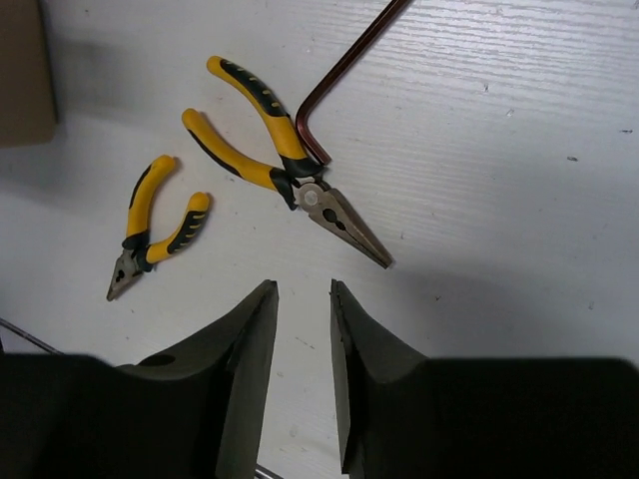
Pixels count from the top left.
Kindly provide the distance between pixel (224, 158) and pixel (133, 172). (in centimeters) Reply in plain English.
The distance separating pixel (224, 158) and pixel (133, 172) is roughly 10.4 cm.

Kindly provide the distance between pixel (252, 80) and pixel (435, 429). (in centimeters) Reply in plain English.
The distance separating pixel (252, 80) and pixel (435, 429) is roughly 23.2 cm.

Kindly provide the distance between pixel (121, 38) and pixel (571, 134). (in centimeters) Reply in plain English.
The distance separating pixel (121, 38) and pixel (571, 134) is roughly 28.7 cm.

